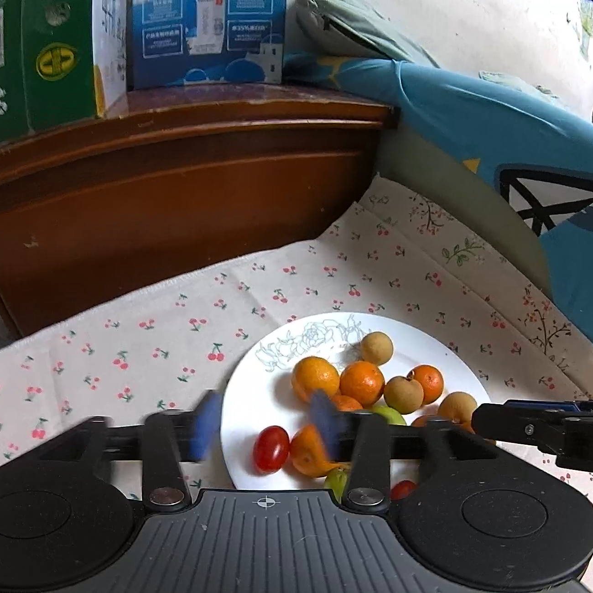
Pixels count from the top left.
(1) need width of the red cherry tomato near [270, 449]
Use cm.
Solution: I'd put it at 2.1 cm.
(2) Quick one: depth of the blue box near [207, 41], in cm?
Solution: Estimated at 37.9 cm.
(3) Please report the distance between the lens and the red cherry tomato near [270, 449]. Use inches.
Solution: Somewhere near 7.3 in.
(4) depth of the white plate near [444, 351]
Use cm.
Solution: 26.4 cm.
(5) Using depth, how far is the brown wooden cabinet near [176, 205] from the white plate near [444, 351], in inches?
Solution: Roughly 11.1 in in a straight line.
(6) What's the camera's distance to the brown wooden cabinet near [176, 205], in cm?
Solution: Looks like 31.3 cm.
